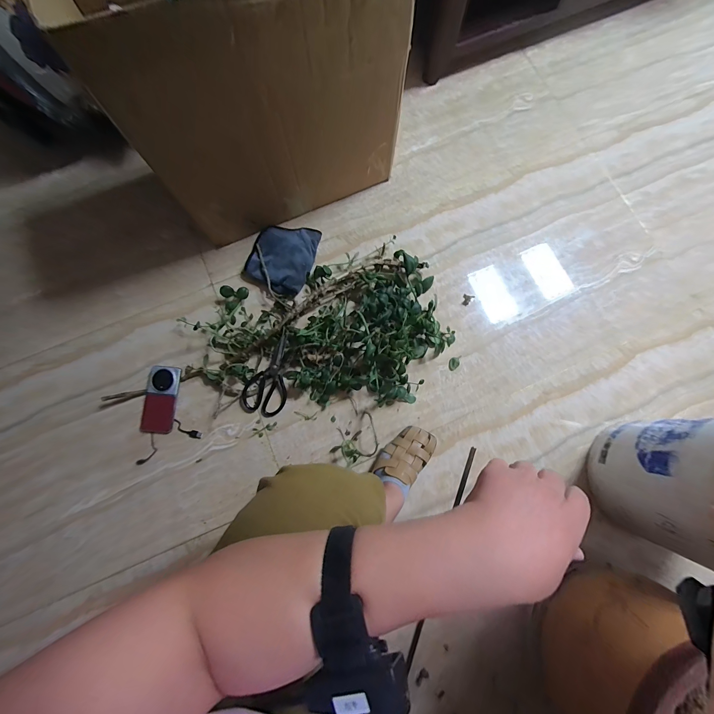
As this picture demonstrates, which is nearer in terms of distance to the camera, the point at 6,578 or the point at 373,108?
the point at 373,108

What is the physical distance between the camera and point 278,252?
87.5cm

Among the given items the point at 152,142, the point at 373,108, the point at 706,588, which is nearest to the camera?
the point at 706,588

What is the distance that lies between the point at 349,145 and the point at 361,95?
12.4 cm

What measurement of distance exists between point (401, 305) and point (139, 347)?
719 millimetres

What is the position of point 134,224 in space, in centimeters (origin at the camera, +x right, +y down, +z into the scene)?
(-73.9, -43.9, 102.3)

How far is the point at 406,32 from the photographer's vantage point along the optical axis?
568mm

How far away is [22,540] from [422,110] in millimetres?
1672

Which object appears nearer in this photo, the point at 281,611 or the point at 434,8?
the point at 281,611

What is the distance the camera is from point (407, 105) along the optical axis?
0.980 meters

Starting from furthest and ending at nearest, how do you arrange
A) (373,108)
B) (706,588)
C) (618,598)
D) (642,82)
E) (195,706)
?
1. (642,82)
2. (373,108)
3. (618,598)
4. (706,588)
5. (195,706)

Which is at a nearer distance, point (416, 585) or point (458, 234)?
point (416, 585)

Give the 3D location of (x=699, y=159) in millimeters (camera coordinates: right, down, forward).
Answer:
(1087, -628, 979)

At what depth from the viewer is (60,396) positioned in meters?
0.865

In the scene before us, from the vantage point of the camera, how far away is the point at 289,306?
869mm

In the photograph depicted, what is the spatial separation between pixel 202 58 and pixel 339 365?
2.077ft

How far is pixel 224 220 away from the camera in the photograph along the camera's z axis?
0.852 metres

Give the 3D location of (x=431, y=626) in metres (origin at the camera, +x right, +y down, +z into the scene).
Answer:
(0.174, 0.631, 0.721)

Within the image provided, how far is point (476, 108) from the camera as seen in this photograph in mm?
1005

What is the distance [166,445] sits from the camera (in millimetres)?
812

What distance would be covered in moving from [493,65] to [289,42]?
3.058 feet

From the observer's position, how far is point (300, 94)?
1.946 feet

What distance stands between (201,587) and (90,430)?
0.838 meters
